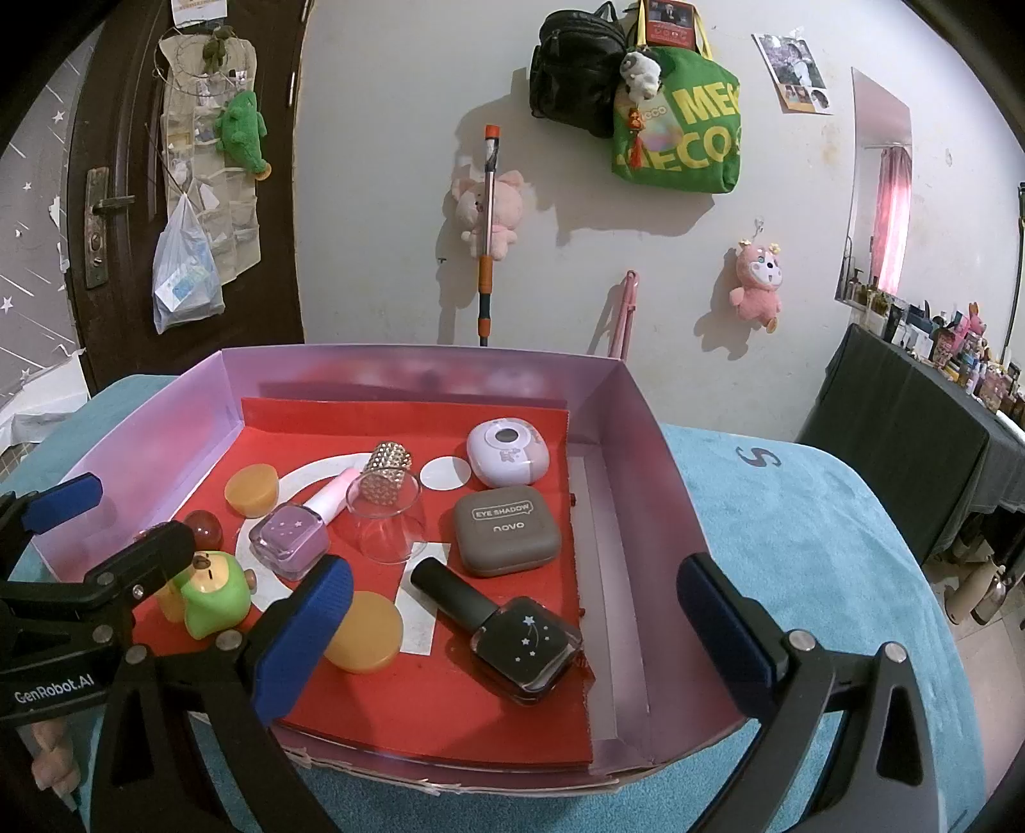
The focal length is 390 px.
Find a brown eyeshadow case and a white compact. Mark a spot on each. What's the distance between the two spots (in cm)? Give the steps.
Brown eyeshadow case: at (507, 530), depth ~ 18.2 cm
White compact: at (507, 452), depth ~ 22.3 cm
Difference in the image plane ~ 3.6 cm
Depth difference = 22.3 - 18.2 = 4.1 cm
Straight-line distance = sqrt(difference in the image plane**2 + depth difference**2) = sqrt(3.6**2 + 4.1**2) = 5.5 cm
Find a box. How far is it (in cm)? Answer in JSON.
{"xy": [660, 701], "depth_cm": 12.1}
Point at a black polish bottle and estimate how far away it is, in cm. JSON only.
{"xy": [524, 646], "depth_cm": 13.2}
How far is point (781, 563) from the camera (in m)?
0.189
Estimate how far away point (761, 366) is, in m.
1.051
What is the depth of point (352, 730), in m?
0.112
